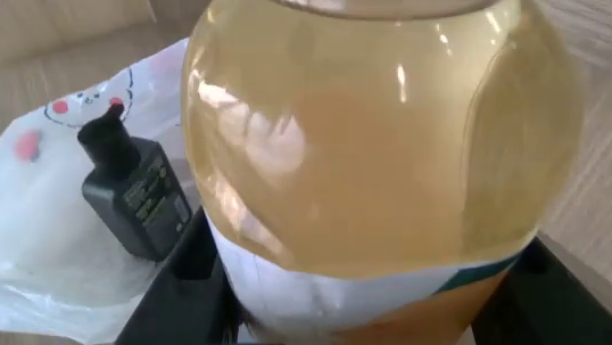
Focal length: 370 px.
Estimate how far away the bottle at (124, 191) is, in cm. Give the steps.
Real size ≈ 6.9 cm
Opposite edges: (98, 213), (166, 158)
Size in the image = √((166 − 98)² + (213 − 158)²) = 87 px
Distance = focal length × real size / size in the image = 370 × 6.9 / 87 = 29.3 cm
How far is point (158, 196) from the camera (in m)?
0.31
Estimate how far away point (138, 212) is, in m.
0.30
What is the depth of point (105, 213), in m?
0.30
